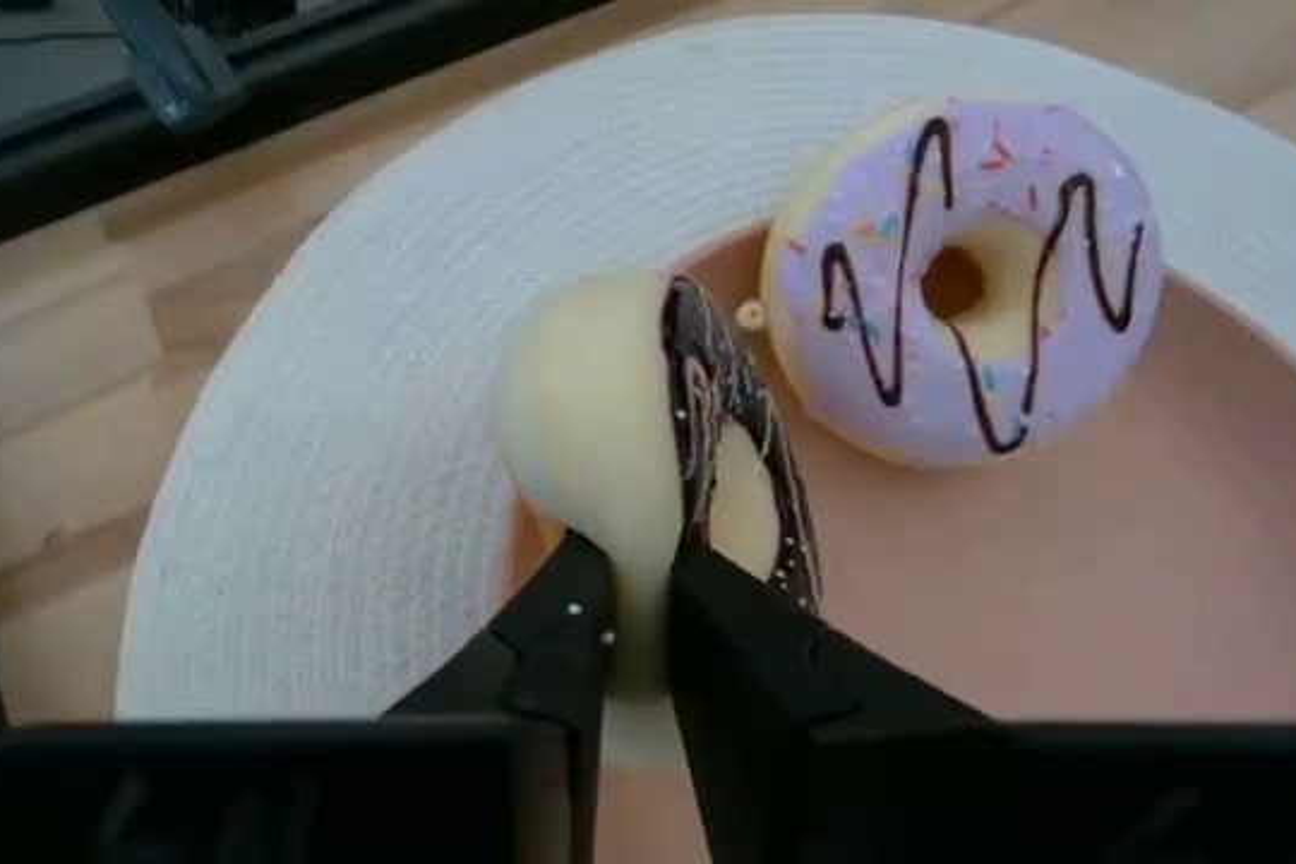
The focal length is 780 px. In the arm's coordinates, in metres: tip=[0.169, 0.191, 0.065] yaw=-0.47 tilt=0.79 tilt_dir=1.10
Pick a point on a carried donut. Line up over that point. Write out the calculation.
Carried donut: at (646, 457)
Where the gripper would land: (637, 575)
Error right in the picture: about 0.000 m
Error up in the picture: about 0.010 m
Picture right, in the arm's axes = (cos(yaw), sin(yaw)) = (cos(-0.47), sin(-0.47)) = (0.892, -0.453)
Picture up, in the arm's axes = (-sin(yaw), cos(yaw)) = (0.453, 0.892)
Move = error right * picture right + error up * picture up = 0.000 * (0.892, -0.453) + 0.010 * (0.453, 0.892) = (0.005, 0.009) m
New position = tip + move = (0.169, 0.191) + (0.005, 0.009) = (0.174, 0.200) m
Distance to move = sqrt(0.005^2 + 0.009^2) = 0.010 m
Lined up before moving (within 0.02 m)? 0.010 < 0.02, so yes
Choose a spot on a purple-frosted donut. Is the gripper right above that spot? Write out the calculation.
Purple-frosted donut: at (961, 274)
Where the gripper would land: (637, 575)
Error right in the picture: about 0.077 m
Error up in the picture: about 0.076 m
Picture right, in the arm's axes = (cos(yaw), sin(yaw)) = (cos(-0.47), sin(-0.47)) = (0.892, -0.453)
Picture up, in the arm's axes = (-sin(yaw), cos(yaw)) = (0.453, 0.892)
Move = error right * picture right + error up * picture up = 0.077 * (0.892, -0.453) + 0.076 * (0.453, 0.892) = (0.103, 0.033) m
New position = tip + move = (0.169, 0.191) + (0.103, 0.033) = (0.272, 0.224) m
Distance to move = sqrt(0.103^2 + 0.033^2) = 0.108 m
Lined up (within 0.02 m)? 0.108 >= 0.02, so no
